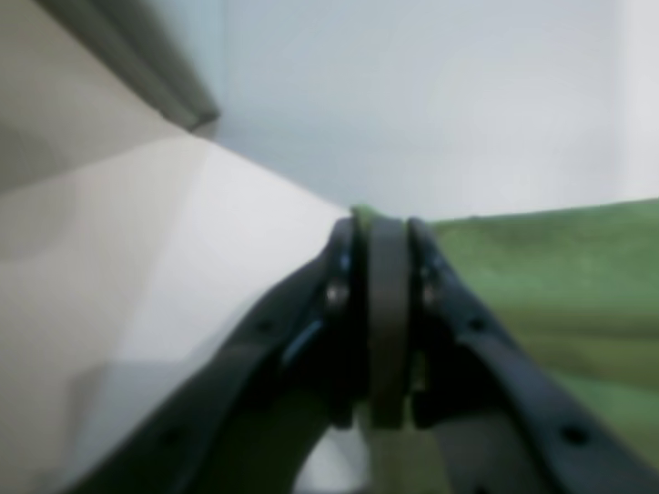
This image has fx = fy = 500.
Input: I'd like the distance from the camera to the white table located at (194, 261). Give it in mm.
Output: about 224 mm
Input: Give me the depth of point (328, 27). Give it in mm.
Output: about 224 mm
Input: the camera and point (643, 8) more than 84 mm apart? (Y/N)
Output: Y
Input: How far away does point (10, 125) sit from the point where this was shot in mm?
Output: about 241 mm
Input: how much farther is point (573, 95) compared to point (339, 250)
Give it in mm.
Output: about 100 mm
